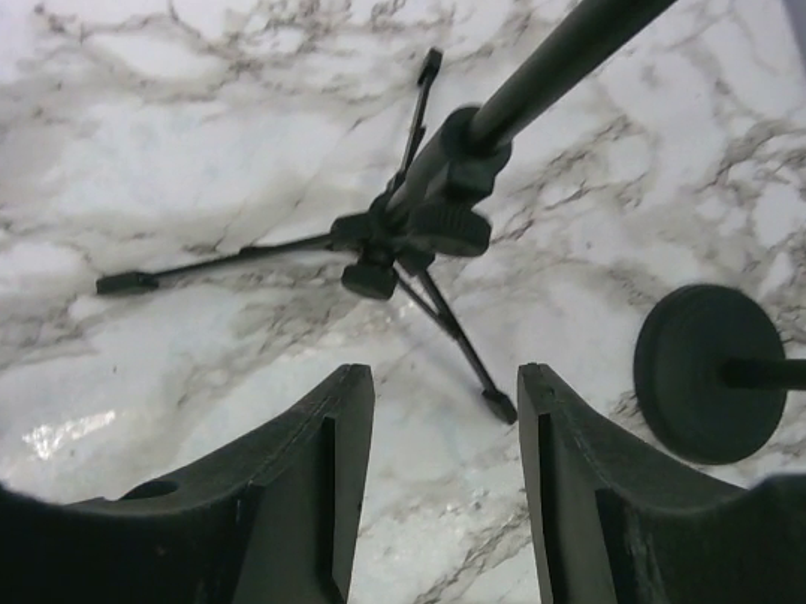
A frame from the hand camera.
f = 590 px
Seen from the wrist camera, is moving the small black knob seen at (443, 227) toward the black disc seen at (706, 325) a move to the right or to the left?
right

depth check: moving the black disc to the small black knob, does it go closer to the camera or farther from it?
closer

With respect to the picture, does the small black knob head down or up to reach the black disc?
down

